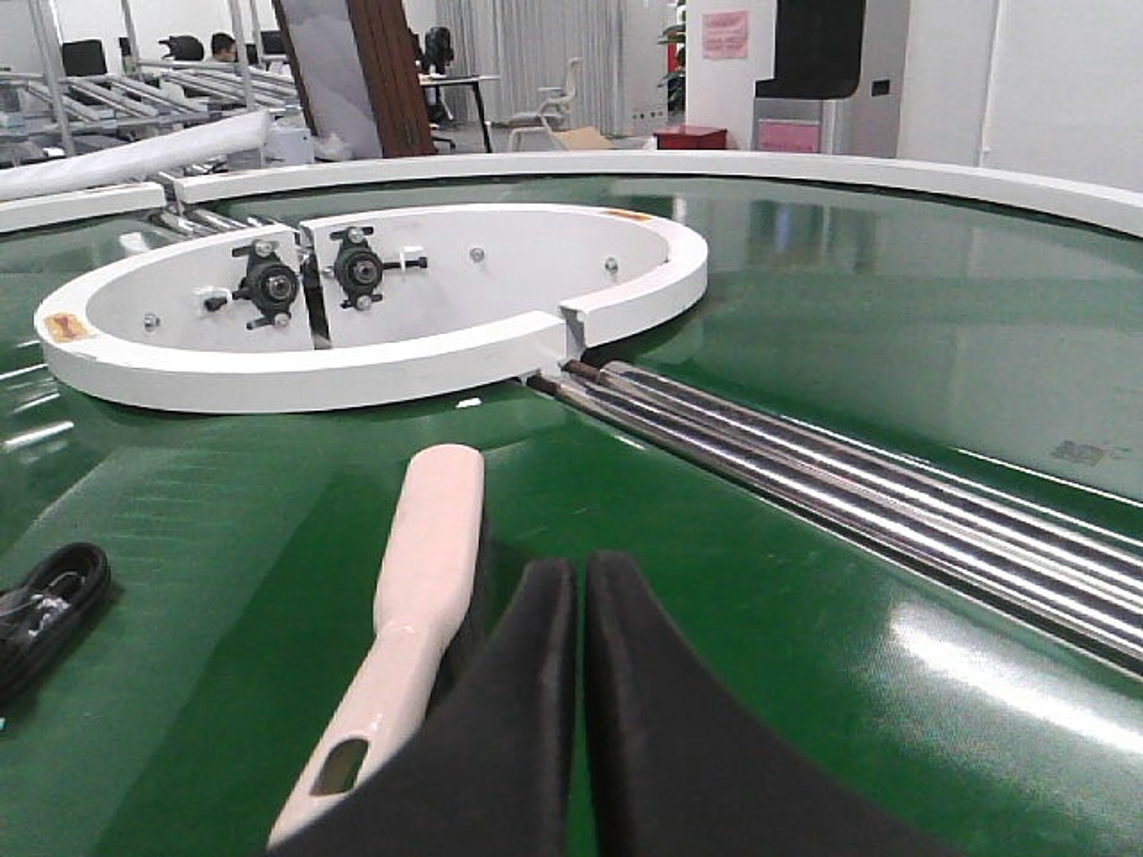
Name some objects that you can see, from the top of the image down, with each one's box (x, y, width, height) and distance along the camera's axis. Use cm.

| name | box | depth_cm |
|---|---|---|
| white tube | [0, 112, 271, 90] | 180.2 |
| white ring-shaped tray | [34, 204, 673, 208] | 117.8 |
| black plastic part | [334, 237, 52, 65] | 112.3 |
| metal rod | [597, 361, 546, 248] | 42.4 |
| metal rod | [554, 379, 589, 294] | 40.9 |
| white plastic handle | [270, 445, 214, 400] | 35.1 |
| black plastic part | [0, 543, 111, 162] | 40.0 |

